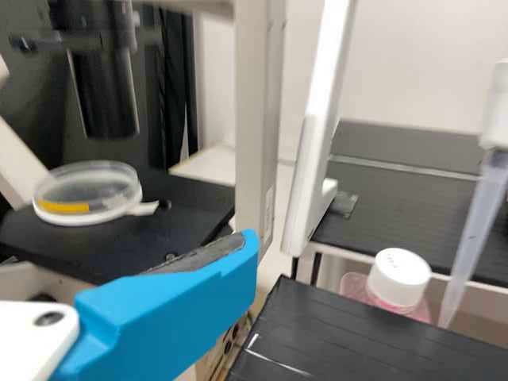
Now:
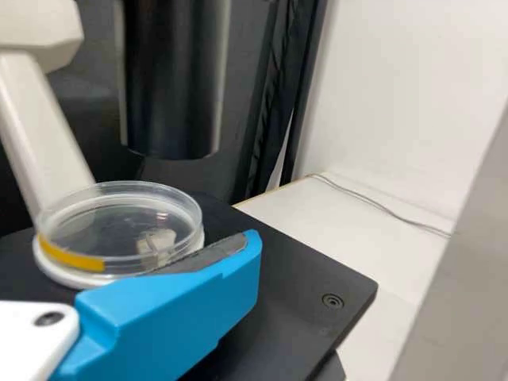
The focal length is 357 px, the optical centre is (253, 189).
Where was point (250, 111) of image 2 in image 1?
[148, 97]
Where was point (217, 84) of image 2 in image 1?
[131, 95]
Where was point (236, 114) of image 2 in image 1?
[137, 101]
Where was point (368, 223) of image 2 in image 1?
hidden
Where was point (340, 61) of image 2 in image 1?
[217, 43]
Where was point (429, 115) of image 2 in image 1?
[293, 80]
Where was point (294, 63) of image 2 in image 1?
[178, 50]
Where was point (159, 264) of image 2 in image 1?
[117, 203]
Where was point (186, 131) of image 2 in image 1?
[120, 122]
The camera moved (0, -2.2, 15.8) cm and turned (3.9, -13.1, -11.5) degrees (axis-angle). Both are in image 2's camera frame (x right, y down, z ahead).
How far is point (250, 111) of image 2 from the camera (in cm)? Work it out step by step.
Same point in image 1: (148, 97)
Lens distortion: small
Corrected for the turn = (148, 97) rotated by (-3.9, 13.1, 11.5) degrees = (250, 115)
Disparity in y = 115 - 111 = 4 px, too small to triangulate
Depth by eye ~ 93.3 cm
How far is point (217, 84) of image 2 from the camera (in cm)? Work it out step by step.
Same point in image 1: (131, 95)
Lens distortion: small
Corrected for the turn = (131, 95) rotated by (-3.9, 13.1, 11.5) degrees = (235, 111)
Disparity in y = 111 - 84 = 27 px
Pixels from centre = 111 - 189 = -78 px
Depth = (focal length * move down - pixels from centre * move ahead) / disparity = (357 * (-2.2) - (-78) * 15.8) / 27 = (-785.4 - (-1232.4)) / 27 = 447 / 27 = 16.6 cm
